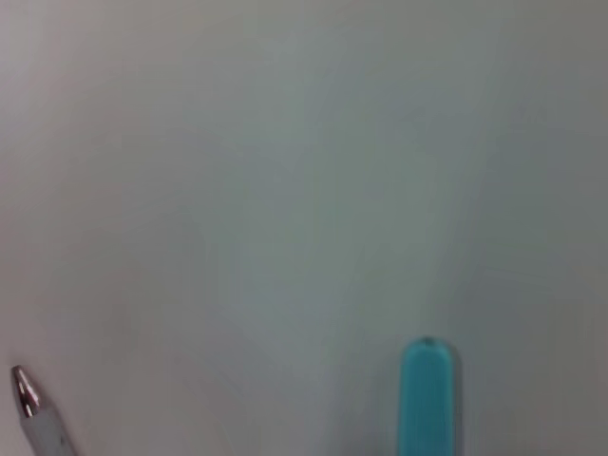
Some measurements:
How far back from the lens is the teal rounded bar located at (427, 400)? About 17.3 cm
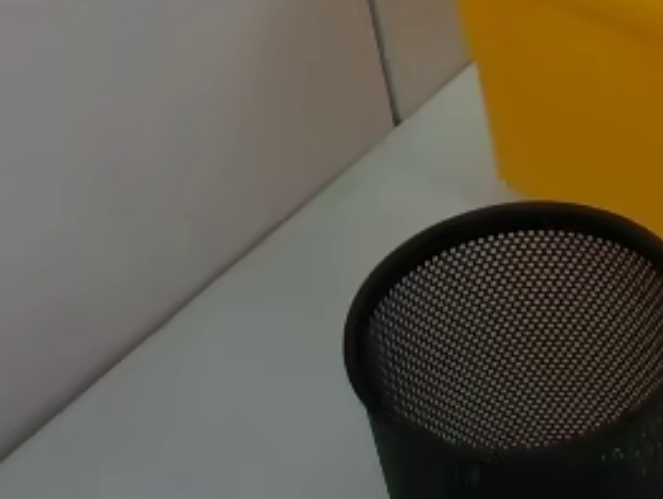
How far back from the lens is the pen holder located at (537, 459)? About 32.7 cm
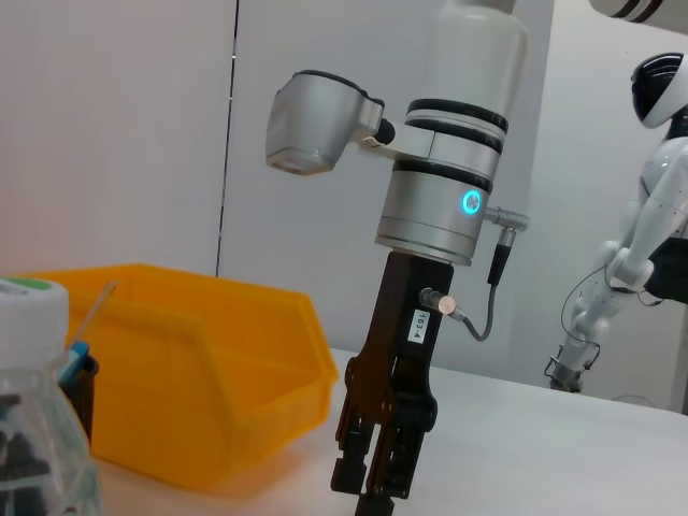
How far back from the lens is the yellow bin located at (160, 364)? About 42.1 cm
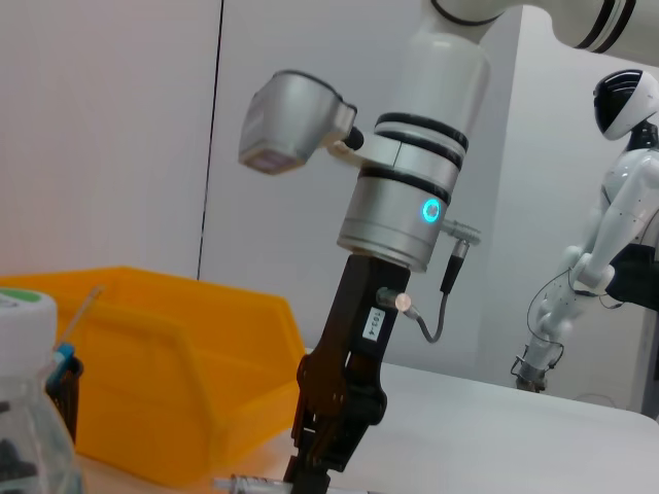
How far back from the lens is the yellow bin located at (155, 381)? About 41.6 cm
